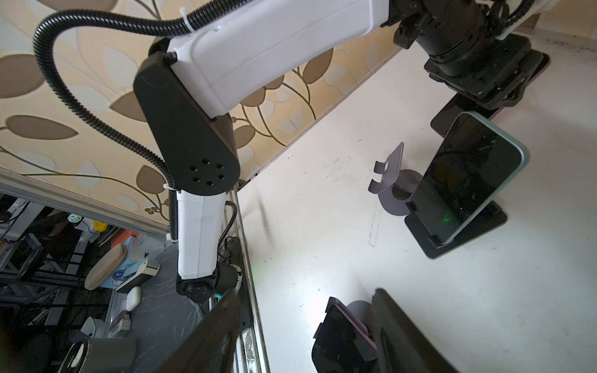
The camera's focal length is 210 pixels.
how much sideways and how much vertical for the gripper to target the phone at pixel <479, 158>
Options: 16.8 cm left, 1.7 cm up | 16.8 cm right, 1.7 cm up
16.8 cm right, 1.7 cm up
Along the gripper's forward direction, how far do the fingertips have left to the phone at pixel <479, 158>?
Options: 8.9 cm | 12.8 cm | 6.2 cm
12.8 cm
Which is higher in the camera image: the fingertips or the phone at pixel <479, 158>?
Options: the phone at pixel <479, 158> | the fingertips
the phone at pixel <479, 158>
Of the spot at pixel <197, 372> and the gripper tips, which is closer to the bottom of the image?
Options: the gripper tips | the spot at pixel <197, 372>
the spot at pixel <197, 372>
